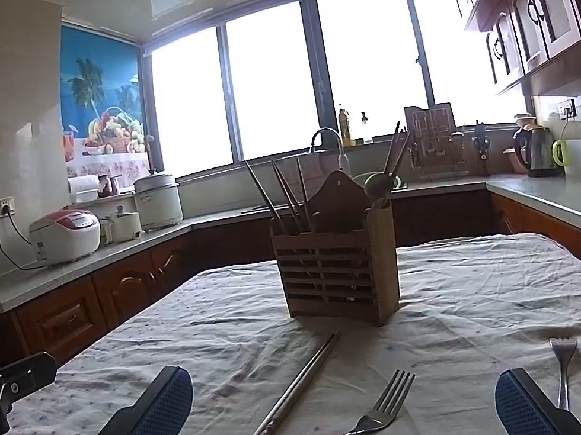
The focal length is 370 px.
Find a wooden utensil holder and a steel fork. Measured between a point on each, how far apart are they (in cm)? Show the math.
Wooden utensil holder: at (332, 274), depth ≈ 44.7 cm
Steel fork: at (388, 405), depth ≈ 27.6 cm
Gap in the image plane ≈ 11.1 cm
Depth gap = 44.7 − 27.6 = 17.1 cm
Total distance = √(gap in the image plane² + depth gap²) = √(11.1² + 17.1²) = 20.4 cm
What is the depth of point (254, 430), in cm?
26.8
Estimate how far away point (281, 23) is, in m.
2.087
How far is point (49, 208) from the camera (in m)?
1.356
